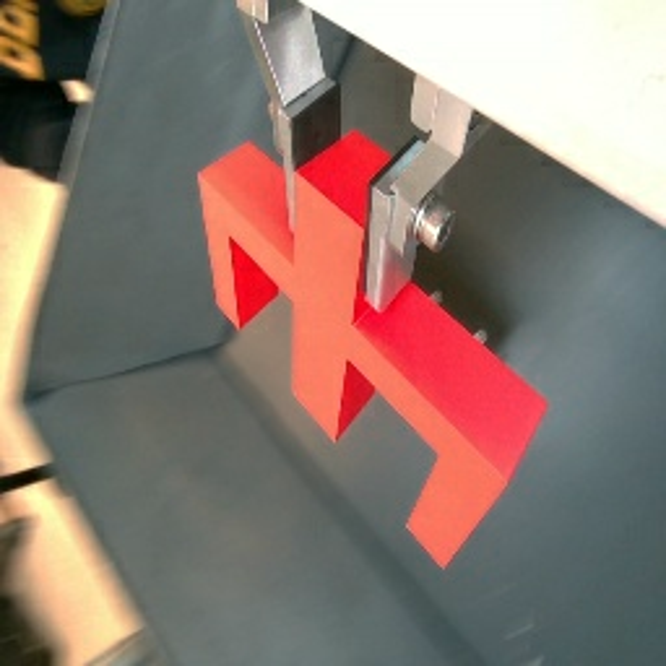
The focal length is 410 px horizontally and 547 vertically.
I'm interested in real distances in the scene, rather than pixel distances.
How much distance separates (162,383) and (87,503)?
12.7 centimetres

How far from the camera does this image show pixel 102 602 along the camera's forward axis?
1.167 metres

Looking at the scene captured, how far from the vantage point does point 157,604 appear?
1.332 ft

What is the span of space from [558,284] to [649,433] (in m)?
0.115

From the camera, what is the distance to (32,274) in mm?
1148

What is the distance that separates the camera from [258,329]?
0.502 metres

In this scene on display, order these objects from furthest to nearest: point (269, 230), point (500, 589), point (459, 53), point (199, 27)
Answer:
1. point (500, 589)
2. point (199, 27)
3. point (269, 230)
4. point (459, 53)

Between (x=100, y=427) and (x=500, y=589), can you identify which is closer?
(x=500, y=589)

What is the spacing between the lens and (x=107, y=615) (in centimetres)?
115.6

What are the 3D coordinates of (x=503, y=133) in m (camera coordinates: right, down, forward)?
(0.164, -0.137, 0.371)

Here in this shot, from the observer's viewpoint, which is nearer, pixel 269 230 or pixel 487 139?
pixel 269 230

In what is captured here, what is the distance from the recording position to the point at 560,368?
0.360 m

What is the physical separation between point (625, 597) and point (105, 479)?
1.699ft

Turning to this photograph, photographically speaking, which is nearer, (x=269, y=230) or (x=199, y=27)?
(x=269, y=230)

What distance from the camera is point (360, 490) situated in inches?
17.78

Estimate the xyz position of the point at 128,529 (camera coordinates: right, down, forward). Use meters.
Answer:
(-0.212, 0.159, 0.433)

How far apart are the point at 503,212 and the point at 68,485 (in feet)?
1.646

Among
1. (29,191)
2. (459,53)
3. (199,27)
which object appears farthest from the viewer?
(29,191)

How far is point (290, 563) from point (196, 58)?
387mm

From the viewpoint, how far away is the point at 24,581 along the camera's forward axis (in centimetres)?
135.7

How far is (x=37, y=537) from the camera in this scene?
1.311 m

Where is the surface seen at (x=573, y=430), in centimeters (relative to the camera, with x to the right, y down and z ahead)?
(22.0, 6.5, 35.7)

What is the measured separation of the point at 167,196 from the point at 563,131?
0.417 metres
